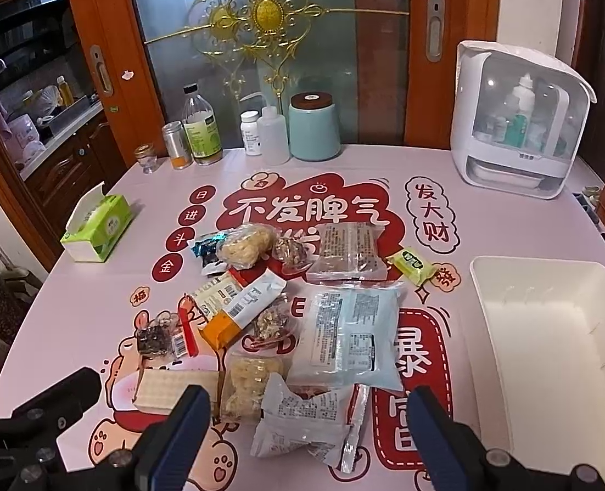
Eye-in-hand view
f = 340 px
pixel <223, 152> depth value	0.790 m
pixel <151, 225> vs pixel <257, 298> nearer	pixel <257, 298>
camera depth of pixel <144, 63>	0.650 m
